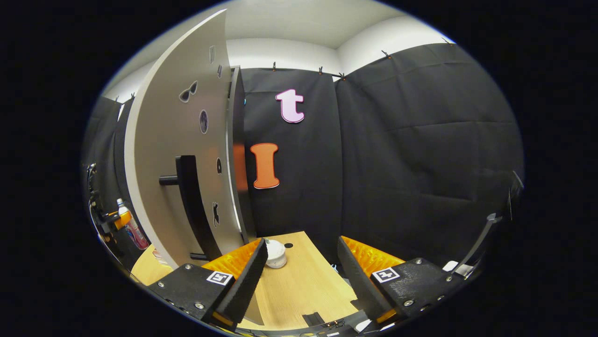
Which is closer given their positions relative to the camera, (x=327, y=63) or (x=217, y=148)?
(x=217, y=148)

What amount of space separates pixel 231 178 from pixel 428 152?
0.988ft

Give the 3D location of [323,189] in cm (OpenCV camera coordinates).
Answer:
(5.8, 5.2, 37.9)

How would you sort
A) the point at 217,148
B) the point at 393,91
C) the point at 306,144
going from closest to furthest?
the point at 217,148 → the point at 393,91 → the point at 306,144

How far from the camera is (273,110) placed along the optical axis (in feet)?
1.059

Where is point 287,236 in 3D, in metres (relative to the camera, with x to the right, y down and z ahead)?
(-0.033, 0.182, 0.338)

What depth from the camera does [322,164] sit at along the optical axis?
0.373 m

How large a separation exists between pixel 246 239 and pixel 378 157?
0.305 meters

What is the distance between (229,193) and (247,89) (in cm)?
30.2

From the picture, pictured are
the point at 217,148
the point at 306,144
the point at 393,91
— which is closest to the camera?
the point at 217,148

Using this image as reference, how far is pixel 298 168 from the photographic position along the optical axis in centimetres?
35.7

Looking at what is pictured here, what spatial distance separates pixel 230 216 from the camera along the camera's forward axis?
0.133 m

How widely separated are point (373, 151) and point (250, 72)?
384 millimetres

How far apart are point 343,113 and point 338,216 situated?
33.1 cm

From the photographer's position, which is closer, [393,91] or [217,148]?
[217,148]

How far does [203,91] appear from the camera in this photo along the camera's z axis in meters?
0.069

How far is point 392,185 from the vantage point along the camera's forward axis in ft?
0.874

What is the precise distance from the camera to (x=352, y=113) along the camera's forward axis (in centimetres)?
34.5

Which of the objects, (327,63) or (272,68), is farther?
(327,63)

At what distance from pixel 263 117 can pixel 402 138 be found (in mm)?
305

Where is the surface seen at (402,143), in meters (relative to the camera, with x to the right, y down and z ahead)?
(0.199, -0.062, 0.236)

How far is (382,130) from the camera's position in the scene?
0.275m

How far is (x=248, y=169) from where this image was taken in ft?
1.056
